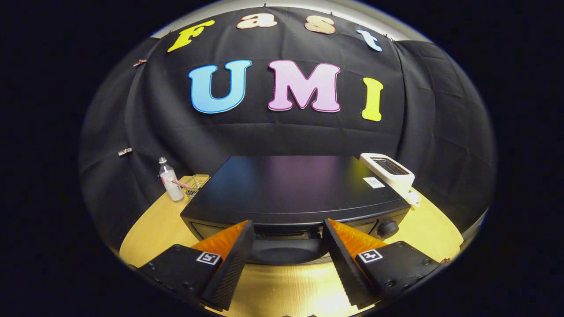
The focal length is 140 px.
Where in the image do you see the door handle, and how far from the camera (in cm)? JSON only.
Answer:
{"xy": [286, 251], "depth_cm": 11.6}

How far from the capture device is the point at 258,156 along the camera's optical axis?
0.329m

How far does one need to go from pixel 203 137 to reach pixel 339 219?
2.241 feet

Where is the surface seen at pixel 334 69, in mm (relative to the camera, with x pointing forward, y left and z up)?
(558, -249, 562)

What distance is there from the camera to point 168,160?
0.574 m

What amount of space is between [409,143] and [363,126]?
1.484 feet

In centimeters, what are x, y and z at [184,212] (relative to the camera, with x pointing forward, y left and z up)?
(14.1, 13.1, -7.1)

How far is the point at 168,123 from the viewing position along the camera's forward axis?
0.506 metres

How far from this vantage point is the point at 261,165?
282mm

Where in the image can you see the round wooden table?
(150, 229)

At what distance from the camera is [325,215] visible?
15.0 centimetres

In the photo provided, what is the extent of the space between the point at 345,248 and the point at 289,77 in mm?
721

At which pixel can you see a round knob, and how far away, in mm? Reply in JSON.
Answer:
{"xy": [387, 228], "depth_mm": 153}

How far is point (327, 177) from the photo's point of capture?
0.236 meters

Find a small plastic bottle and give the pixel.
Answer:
[169, 180]

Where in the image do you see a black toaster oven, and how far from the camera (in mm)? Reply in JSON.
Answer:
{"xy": [291, 185], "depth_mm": 213}

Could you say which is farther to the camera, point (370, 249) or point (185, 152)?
point (185, 152)

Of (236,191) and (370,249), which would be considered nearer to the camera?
(370,249)

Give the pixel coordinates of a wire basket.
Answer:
(199,182)

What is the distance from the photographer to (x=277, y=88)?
577mm

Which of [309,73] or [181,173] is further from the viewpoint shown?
[181,173]

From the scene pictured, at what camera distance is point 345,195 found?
0.186 m

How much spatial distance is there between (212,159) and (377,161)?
701 mm
